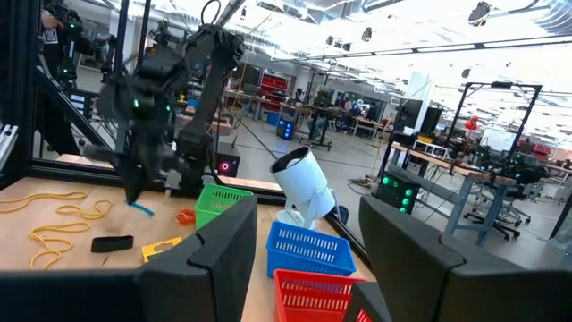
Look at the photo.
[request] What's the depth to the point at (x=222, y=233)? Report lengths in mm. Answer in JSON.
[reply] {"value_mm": 74}
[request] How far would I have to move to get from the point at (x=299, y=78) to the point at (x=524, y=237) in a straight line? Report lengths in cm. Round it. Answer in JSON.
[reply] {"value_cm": 408}
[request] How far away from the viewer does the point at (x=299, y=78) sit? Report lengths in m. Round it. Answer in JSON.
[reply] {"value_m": 5.23}
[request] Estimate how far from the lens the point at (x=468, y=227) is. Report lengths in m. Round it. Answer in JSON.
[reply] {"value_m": 3.25}
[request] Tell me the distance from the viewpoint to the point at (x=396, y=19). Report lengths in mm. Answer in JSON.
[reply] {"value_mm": 4572}
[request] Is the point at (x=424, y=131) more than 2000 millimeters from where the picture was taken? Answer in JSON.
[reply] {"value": true}
